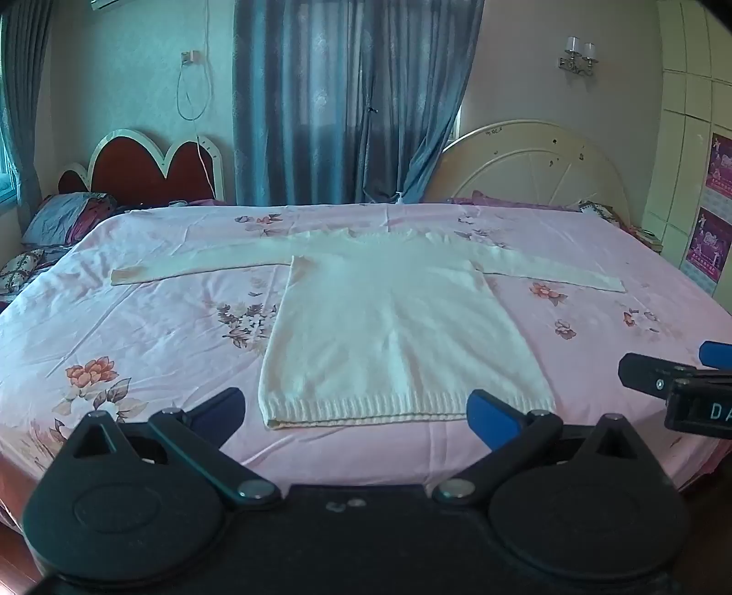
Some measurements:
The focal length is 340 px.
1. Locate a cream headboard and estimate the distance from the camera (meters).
(530, 160), 1.94 metres
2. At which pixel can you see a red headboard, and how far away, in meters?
(146, 169), 1.79 metres
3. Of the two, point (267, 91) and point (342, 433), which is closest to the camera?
point (342, 433)
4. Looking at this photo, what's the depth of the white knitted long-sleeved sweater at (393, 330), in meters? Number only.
0.49
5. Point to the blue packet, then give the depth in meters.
not found
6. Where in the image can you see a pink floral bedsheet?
(151, 320)
